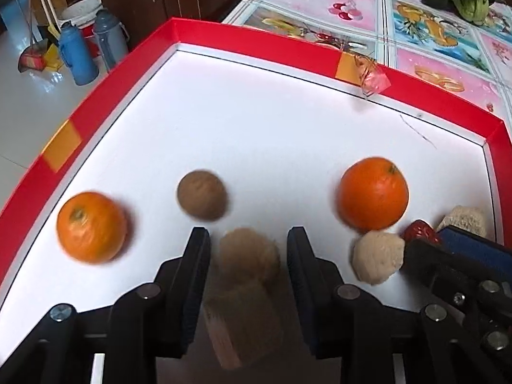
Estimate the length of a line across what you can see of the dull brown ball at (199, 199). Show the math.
Actual size ≈ 2.1 cm
Edge pixels: (186, 213), (220, 179)
Size in the image = √((220 − 186)² + (213 − 179)²) = 48 px
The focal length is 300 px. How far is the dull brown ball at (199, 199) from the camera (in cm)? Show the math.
Distance from the camera = focal length × actual size ÷ size in the image = 300 × 2.1 ÷ 48 = 13.1 cm
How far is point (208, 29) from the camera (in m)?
0.192
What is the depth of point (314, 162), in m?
0.152
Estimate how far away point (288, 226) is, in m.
0.131
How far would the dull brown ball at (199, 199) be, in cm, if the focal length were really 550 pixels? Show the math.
Distance from the camera = focal length × actual size ÷ size in the image = 550 × 2.1 ÷ 48 = 24.1 cm
